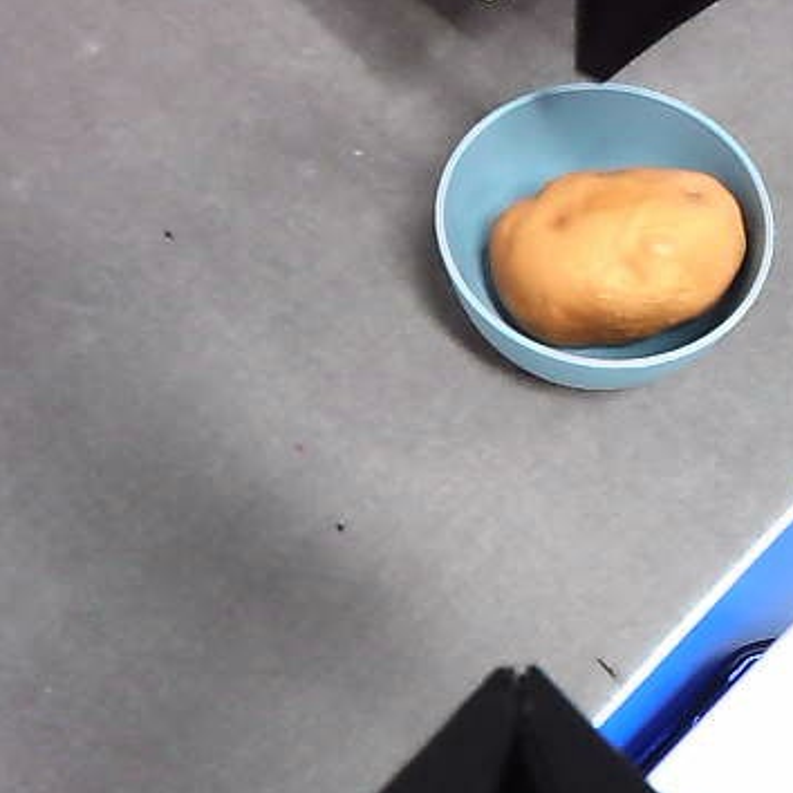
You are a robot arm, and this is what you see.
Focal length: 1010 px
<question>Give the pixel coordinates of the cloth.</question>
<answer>I'd need a view that shows the cloth, and this one doesn't.</answer>
<question>potato visible? (Y/N)</question>
<answer>Y</answer>
<question>Give a pixel on the bowl, and its distance along the optical axis in cm.</question>
<answer><476, 294>, 38.3 centimetres</answer>
